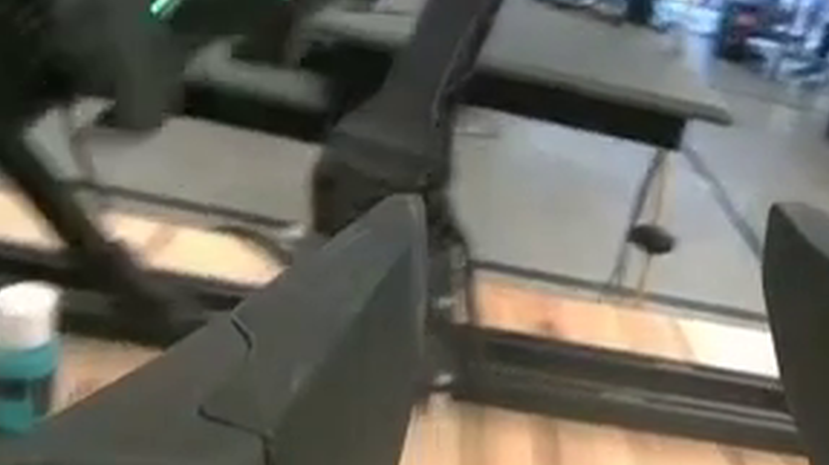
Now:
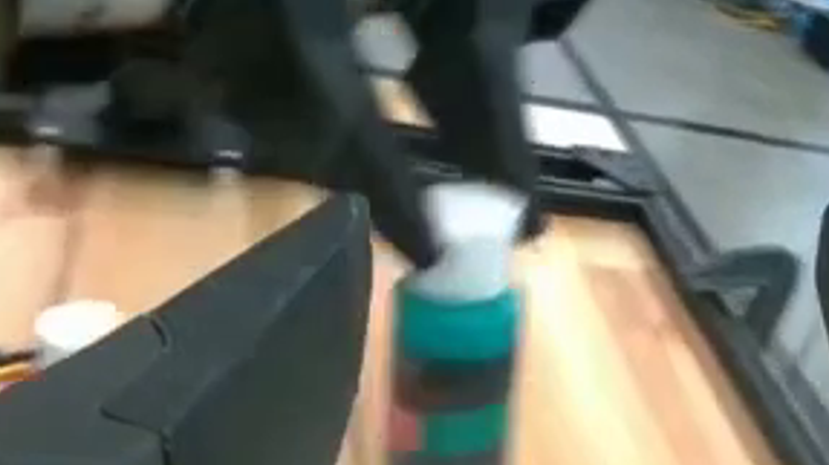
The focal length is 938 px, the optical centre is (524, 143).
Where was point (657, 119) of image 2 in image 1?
out of view
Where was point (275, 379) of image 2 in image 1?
on the gripper
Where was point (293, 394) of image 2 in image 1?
on the gripper
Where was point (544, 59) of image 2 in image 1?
[742, 271]
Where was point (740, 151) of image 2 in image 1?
out of view
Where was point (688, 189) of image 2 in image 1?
out of view
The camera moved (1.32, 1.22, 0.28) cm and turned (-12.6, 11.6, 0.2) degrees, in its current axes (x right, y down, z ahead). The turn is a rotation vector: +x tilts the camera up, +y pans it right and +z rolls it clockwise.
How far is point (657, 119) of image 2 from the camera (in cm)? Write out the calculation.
Match in image 1: out of view, so can't triangulate
Depth by eye ≈ 320.7 cm
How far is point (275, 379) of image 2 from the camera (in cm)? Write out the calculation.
Match in image 1: it moves with the camera, so can't triangulate
Depth by eye ≈ 7.5 cm
